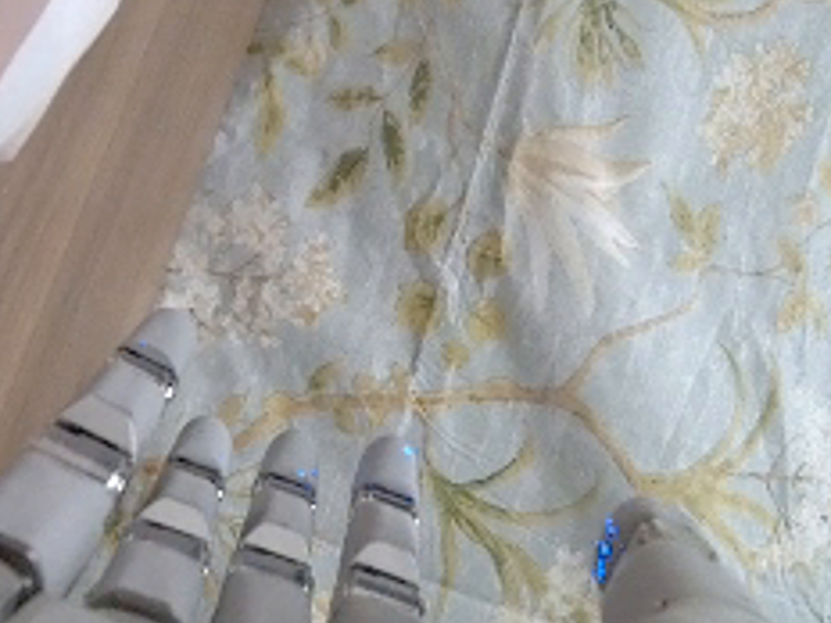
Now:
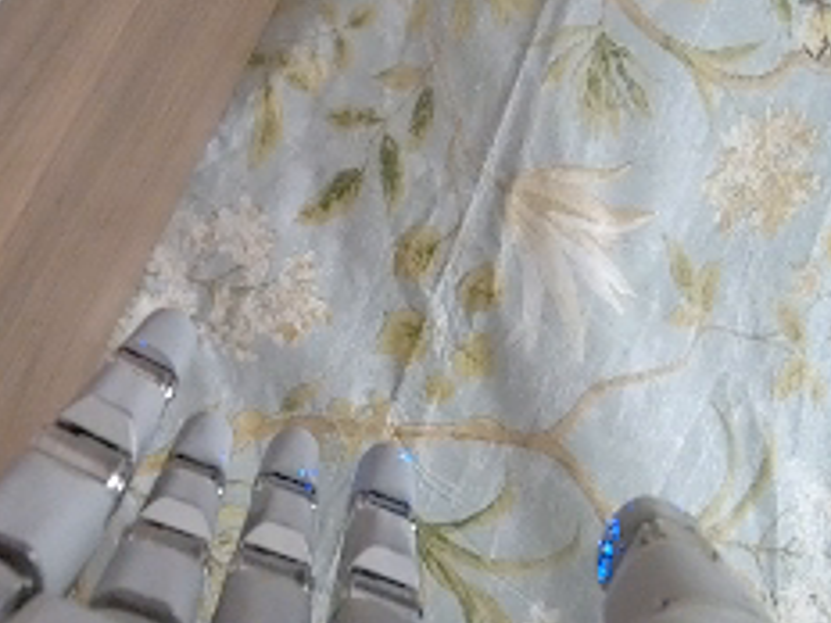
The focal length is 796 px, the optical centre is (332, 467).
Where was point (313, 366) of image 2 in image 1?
[335, 345]
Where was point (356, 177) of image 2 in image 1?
[360, 156]
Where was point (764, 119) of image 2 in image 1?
[756, 56]
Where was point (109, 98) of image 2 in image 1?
[130, 126]
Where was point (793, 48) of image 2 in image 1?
out of view
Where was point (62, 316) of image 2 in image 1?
[102, 331]
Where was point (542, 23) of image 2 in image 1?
out of view
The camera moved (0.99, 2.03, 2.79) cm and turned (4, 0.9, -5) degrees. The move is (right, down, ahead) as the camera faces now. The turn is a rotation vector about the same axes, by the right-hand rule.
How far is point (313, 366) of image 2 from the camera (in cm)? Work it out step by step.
Match in image 1: (335, 345)
Lens distortion: small, but non-square pixels can throw off triangulation
Depth ≈ 47.5 cm
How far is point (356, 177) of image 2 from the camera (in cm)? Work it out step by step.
Match in image 1: (360, 156)
Lens distortion: small, but non-square pixels can throw off triangulation
Depth ≈ 49.1 cm
